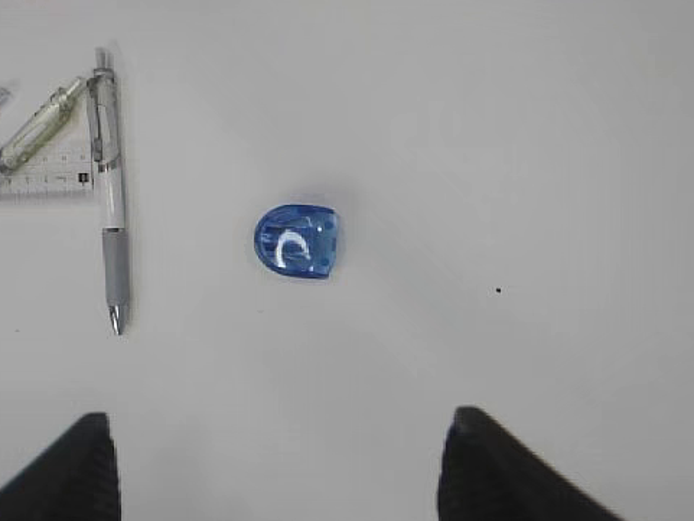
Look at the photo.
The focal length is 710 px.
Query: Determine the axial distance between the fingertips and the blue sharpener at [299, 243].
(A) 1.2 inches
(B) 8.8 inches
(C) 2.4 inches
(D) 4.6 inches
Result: (B) 8.8 inches
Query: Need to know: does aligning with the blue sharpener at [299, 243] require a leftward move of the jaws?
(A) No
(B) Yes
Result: (A) No
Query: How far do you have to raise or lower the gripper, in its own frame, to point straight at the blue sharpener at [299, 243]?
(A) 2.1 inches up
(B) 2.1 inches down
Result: (B) 2.1 inches down
